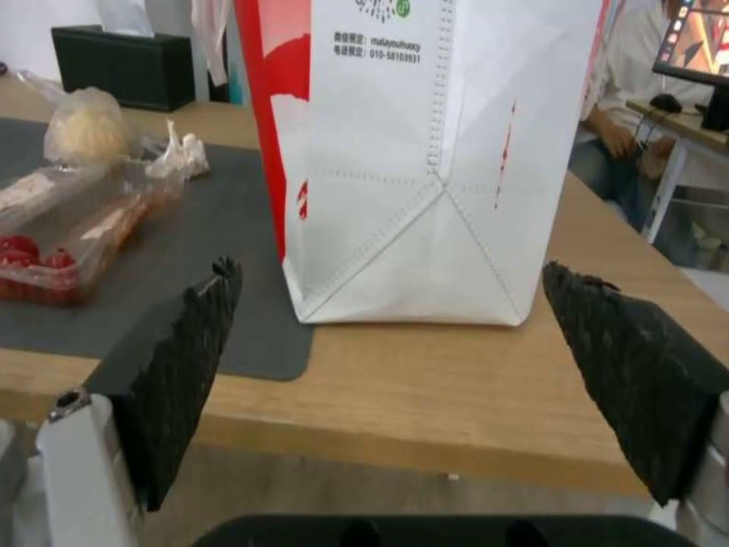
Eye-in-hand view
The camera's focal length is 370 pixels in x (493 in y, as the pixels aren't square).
Could you estimate how much farther the spot at pixel x=692, y=58 is from the camera than the spot at pixel x=36, y=347? Answer in centimetres.
Answer: 70.6 cm
Would you say the spot at pixel x=474, y=317 sits under 60 cm away from the camera?
Answer: yes
Camera distance of the spot at pixel x=405, y=45? Answer in centimetres.
Answer: 24.1 cm
Between the spot at pixel x=237, y=485 and the spot at pixel x=239, y=426, which is nearer the lens?
Answer: the spot at pixel x=239, y=426
